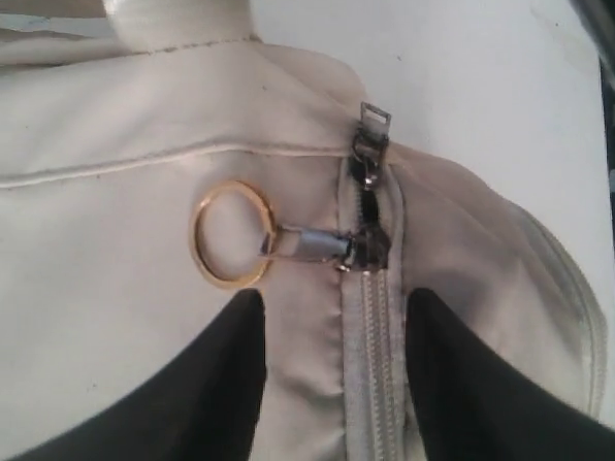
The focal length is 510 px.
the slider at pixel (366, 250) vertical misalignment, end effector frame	Up 0.9 cm.
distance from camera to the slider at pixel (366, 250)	13.6 cm.
